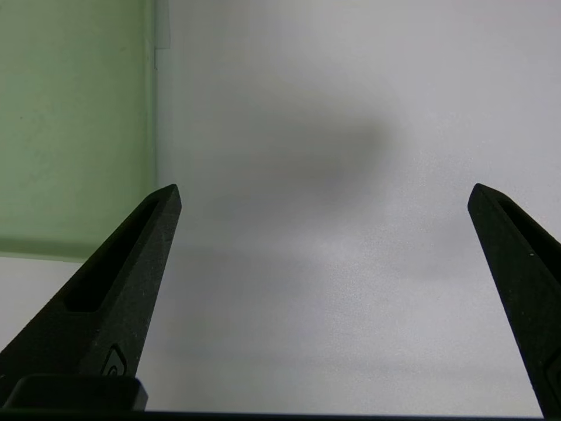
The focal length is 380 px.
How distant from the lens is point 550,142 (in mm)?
191

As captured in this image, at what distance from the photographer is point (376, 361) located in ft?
0.71

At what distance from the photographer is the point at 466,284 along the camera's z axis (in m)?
0.21

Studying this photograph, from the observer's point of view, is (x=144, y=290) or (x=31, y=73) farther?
(x=31, y=73)

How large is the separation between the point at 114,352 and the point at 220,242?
13.5cm

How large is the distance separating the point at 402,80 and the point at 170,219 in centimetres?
14.0

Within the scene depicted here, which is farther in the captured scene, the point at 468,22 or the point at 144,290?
the point at 468,22

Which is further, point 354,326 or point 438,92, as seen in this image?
point 354,326

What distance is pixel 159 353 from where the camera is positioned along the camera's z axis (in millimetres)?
224

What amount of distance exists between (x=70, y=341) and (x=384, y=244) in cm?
16.7

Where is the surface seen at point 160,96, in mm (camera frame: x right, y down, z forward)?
(-62, -59, 198)

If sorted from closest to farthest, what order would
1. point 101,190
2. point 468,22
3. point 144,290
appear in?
point 144,290 → point 468,22 → point 101,190

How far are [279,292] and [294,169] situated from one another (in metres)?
0.07

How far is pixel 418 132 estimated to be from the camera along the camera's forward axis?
19.4 centimetres

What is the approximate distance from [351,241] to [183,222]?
9.2 centimetres

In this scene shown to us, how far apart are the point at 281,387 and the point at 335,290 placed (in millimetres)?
69

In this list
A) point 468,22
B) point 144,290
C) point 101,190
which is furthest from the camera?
point 101,190

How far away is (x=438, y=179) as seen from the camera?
198 millimetres

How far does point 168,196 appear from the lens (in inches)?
4.42

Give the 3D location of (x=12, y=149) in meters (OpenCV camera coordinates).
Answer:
(-0.144, -0.032, 0.206)

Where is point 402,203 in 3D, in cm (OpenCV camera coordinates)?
(6.5, -0.4, 20.1)

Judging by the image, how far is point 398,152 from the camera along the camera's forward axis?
0.20m

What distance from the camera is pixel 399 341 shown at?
0.703 ft
